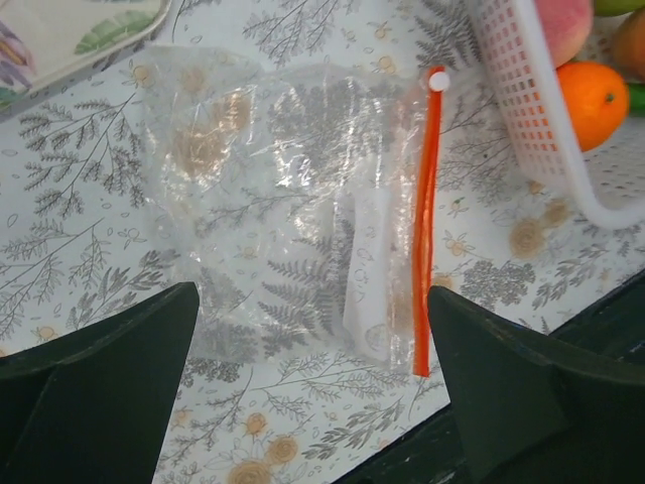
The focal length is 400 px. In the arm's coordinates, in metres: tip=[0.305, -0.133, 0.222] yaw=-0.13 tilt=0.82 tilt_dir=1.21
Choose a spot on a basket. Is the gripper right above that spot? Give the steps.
Basket: pixel (603, 178)
Going straight down, the gripper lands at: (259, 248)
Gap right in the image ≈ 0.307 m
Gap up in the image ≈ 0.062 m
Image right, in the arm's axes = (cos(yaw), sin(yaw)) = (cos(-0.13), sin(-0.13)) = (0.992, -0.130)
Image up, in the arm's axes = (-sin(yaw), cos(yaw)) = (0.130, 0.992)
Move = gap right * image right + gap up * image up = 0.307 * (0.992, -0.130) + 0.062 * (0.130, 0.992) = (0.313, 0.022) m
New position = tip + move = (0.305, -0.133) + (0.313, 0.022) = (0.618, -0.111) m
Length of the move = sqrt(0.313^2 + 0.022^2) = 0.314 m
Lined up (within 0.02 m)? 0.314 >= 0.02, so no
